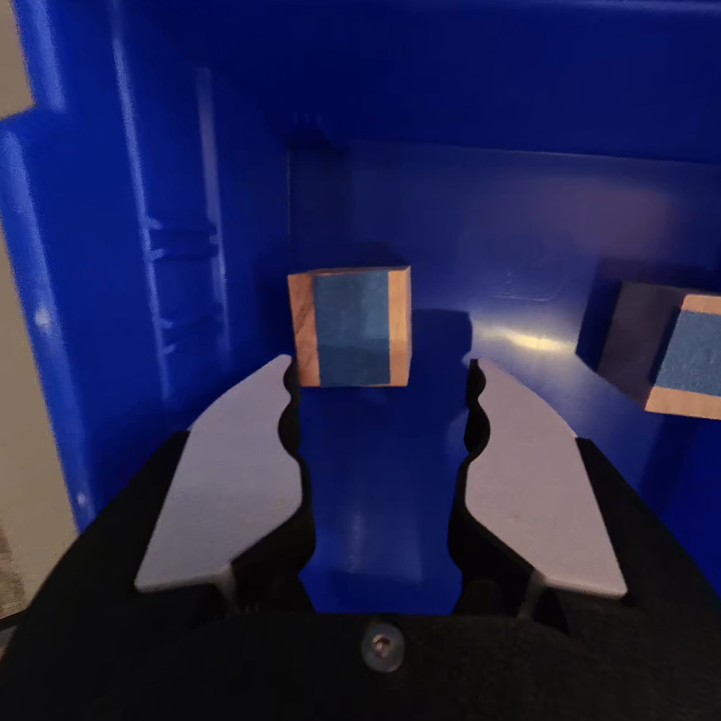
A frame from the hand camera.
1. The surface at (x=338, y=64) — depth?
(A) 2 cm (B) 5 cm (C) 10 cm (D) 1 cm
(C) 10 cm
2. How far from the surface at (x=626, y=53) is the surface at (x=338, y=64)?
(A) 6 cm (B) 3 cm (C) 13 cm
(A) 6 cm
3. What's the depth of the surface at (x=151, y=348) in this frame?
(A) 21 cm (B) 10 cm (C) 5 cm
(B) 10 cm
4. How far back from the lens is the surface at (x=536, y=152)?
(A) 14 cm (B) 23 cm
(A) 14 cm
